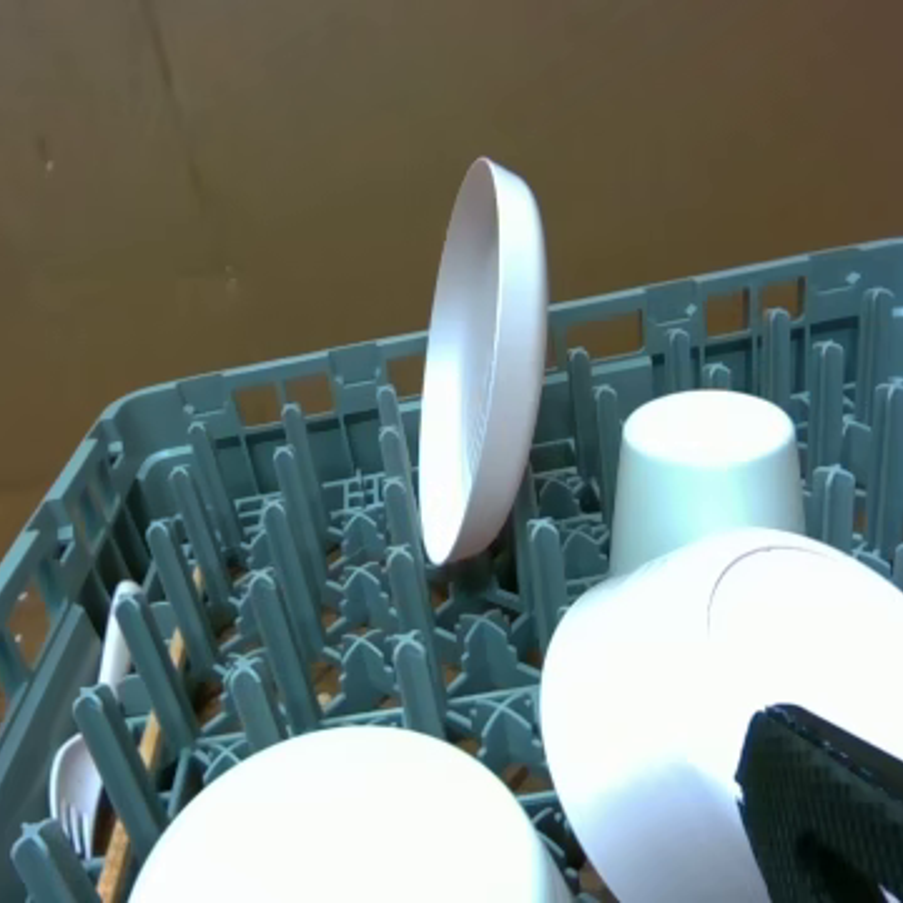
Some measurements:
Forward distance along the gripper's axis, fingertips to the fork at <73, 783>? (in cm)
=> Around 16.3 cm to go.
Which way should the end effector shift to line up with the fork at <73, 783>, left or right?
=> left
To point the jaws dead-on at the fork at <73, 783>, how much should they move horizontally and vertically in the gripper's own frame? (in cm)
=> It's 11.4 cm to the left and 18.2 cm down.
